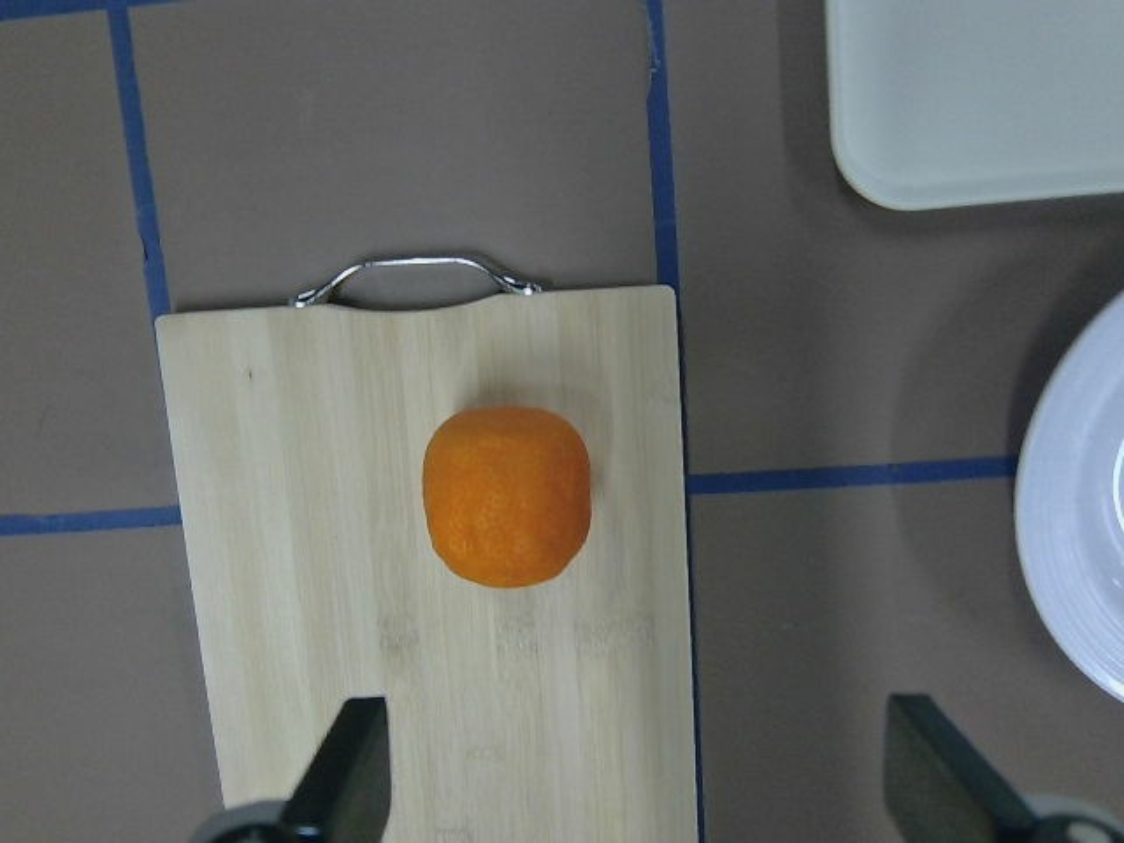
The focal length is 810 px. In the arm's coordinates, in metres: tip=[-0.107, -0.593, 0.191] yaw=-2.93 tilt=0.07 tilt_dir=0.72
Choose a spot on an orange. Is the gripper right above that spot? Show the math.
Orange: at (504, 473)
Where the gripper would land: (627, 479)
Offset right in the image ≈ -0.046 m
Offset up in the image ≈ 0.017 m
Image right, in the arm's axes = (cos(yaw), sin(yaw)) = (cos(-2.93), sin(-2.93)) = (-0.978, -0.210)
Image up, in the arm's axes = (-sin(yaw), cos(yaw)) = (0.210, -0.978)
Move = offset right * image right + offset up * image up = -0.046 * (-0.978, -0.210) + 0.017 * (0.210, -0.978) = (0.049, -0.007) m
New position = tip + move = (-0.107, -0.593) + (0.049, -0.007) = (-0.058, -0.600) m
Distance to move = sqrt(0.049^2 + (-0.007)^2) = 0.049 m
Lined up (within 0.02 m)? 0.049 >= 0.02, so no
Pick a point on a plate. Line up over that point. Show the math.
Plate: at (1072, 464)
Where the gripper would land: (627, 479)
Offset right in the image ≈ 0.191 m
Offset up in the image ≈ 0.007 m
Image right, in the arm's axes = (cos(yaw), sin(yaw)) = (cos(-2.93), sin(-2.93)) = (-0.978, -0.210)
Image up, in the arm's axes = (-sin(yaw), cos(yaw)) = (0.210, -0.978)
Move = offset right * image right + offset up * image up = 0.191 * (-0.978, -0.210) + 0.007 * (0.210, -0.978) = (-0.185, -0.047) m
New position = tip + move = (-0.107, -0.593) + (-0.185, -0.047) = (-0.292, -0.640) m
Distance to move = sqrt((-0.185)^2 + (-0.047)^2) = 0.191 m
Already lined up (within 0.02 m)? 0.191 >= 0.02, so no
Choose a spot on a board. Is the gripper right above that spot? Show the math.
Board: at (540, 703)
Where the gripper would land: (627, 479)
Offset right in the image ≈ -0.045 m
Offset up in the image ≈ -0.112 m
Image right, in the arm's axes = (cos(yaw), sin(yaw)) = (cos(-2.93), sin(-2.93)) = (-0.978, -0.210)
Image up, in the arm's axes = (-sin(yaw), cos(yaw)) = (0.210, -0.978)
Move = offset right * image right + offset up * image up = -0.045 * (-0.978, -0.210) + (-0.112) * (0.210, -0.978) = (0.020, 0.119) m
New position = tip + move = (-0.107, -0.593) + (0.020, 0.119) = (-0.087, -0.474) m
Distance to move = sqrt(0.020^2 + 0.119^2) = 0.121 m
Lined up (within 0.02 m)? 0.121 >= 0.02, so no
